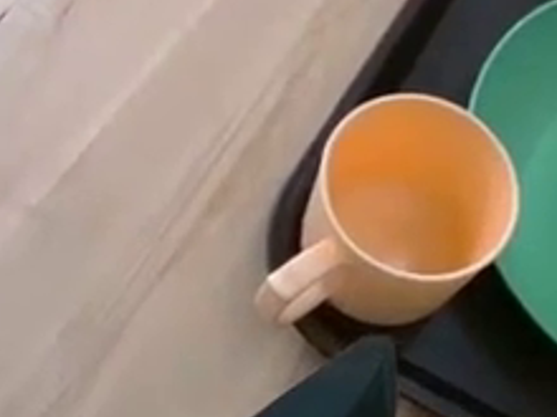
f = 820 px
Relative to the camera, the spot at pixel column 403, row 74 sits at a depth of 18 inches.
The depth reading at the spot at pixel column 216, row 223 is 17 inches.
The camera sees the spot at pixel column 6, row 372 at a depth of 15 inches.
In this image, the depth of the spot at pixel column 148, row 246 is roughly 16 inches.
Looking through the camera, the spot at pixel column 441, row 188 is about 16 inches away.
